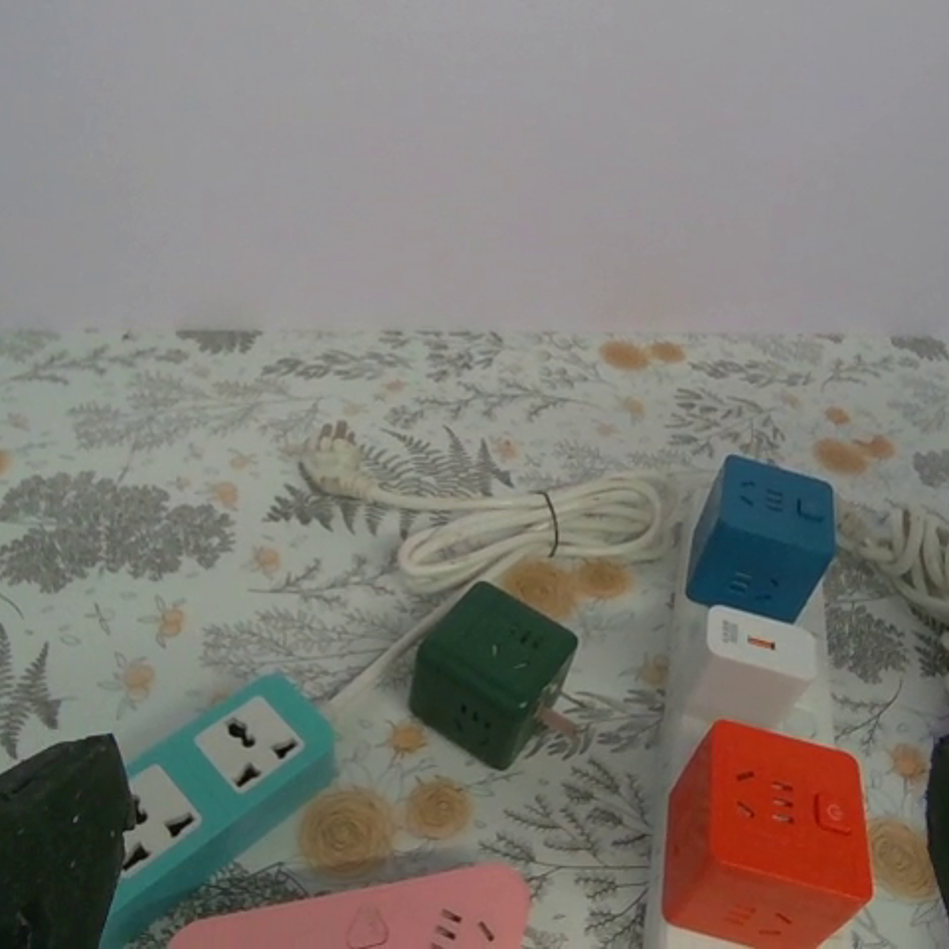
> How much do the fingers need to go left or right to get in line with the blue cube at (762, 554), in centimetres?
right 12.2 cm
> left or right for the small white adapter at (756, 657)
right
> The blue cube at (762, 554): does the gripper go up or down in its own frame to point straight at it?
down
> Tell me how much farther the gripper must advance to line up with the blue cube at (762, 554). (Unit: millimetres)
approx. 300 mm
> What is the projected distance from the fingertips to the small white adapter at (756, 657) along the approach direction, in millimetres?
approx. 235 mm
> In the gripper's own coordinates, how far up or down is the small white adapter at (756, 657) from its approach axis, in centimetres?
down 16.0 cm
